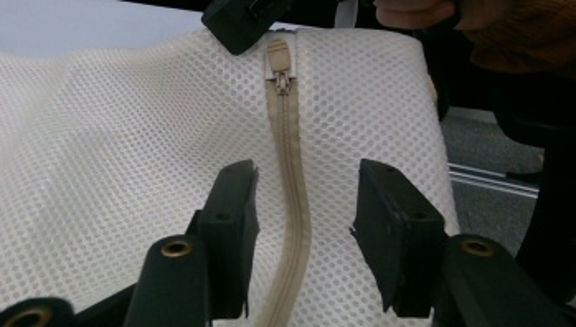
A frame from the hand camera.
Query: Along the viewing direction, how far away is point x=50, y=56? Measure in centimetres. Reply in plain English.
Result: From where the picture was taken, point x=50, y=56 is about 28 cm away.
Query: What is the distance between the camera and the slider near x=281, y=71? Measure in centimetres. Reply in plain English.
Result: The distance between the lens and the slider near x=281, y=71 is 17 cm.
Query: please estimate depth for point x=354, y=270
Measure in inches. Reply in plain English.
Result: The range from the camera to point x=354, y=270 is 6 in.
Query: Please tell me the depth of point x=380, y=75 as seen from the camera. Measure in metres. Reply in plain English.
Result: The camera sees point x=380, y=75 at a depth of 0.17 m.
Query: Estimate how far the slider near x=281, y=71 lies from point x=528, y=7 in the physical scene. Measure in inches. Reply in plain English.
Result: The real-world distance between point x=528, y=7 and the slider near x=281, y=71 is approximately 6 in.
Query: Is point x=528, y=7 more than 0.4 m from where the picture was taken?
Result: no
